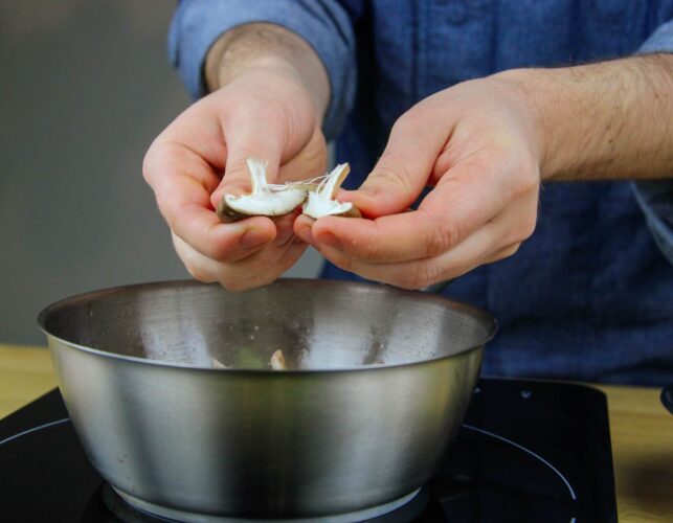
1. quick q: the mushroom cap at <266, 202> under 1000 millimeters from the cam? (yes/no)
yes
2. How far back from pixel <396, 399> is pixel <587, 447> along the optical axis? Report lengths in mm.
~135 millimeters
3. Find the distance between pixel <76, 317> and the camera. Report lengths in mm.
~679 millimeters
